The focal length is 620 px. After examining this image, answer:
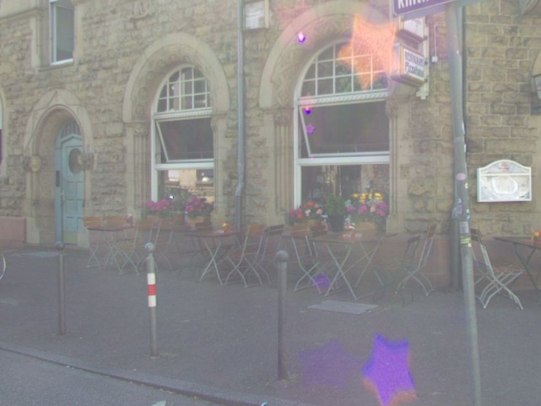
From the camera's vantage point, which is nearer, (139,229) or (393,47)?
(393,47)

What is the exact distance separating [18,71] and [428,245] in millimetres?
10721

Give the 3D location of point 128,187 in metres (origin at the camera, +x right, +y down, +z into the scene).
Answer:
(-2.76, -0.29, 12.19)

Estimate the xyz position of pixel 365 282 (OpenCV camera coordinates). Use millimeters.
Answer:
(1382, 1111, 8867)

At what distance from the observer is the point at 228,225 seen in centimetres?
1061

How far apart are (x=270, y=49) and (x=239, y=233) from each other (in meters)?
2.94

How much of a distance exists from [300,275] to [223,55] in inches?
152

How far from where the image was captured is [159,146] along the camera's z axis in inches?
488

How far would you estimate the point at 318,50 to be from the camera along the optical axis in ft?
32.1

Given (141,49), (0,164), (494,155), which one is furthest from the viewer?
(0,164)

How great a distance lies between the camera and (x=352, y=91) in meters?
9.40

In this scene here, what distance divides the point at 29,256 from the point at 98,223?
1.83m

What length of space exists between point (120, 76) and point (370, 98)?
215 inches

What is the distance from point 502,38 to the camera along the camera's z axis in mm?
8072

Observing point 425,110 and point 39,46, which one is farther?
point 39,46

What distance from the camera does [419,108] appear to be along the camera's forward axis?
8346 mm

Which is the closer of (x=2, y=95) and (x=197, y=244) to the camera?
(x=197, y=244)

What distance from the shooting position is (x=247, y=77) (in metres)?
10.2

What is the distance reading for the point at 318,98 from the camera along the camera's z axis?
9767 mm

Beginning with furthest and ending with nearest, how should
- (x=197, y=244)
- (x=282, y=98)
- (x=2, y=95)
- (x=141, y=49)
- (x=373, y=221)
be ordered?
1. (x=2, y=95)
2. (x=141, y=49)
3. (x=197, y=244)
4. (x=282, y=98)
5. (x=373, y=221)

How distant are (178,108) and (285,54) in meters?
3.25

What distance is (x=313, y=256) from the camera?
9.51 m

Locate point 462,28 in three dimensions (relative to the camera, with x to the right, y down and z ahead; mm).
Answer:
(1272, -1125, 3980)
